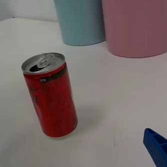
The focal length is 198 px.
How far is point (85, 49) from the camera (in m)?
0.508
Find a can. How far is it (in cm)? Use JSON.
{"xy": [50, 102], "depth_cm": 23.1}
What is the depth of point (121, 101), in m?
0.308
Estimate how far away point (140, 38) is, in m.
0.397
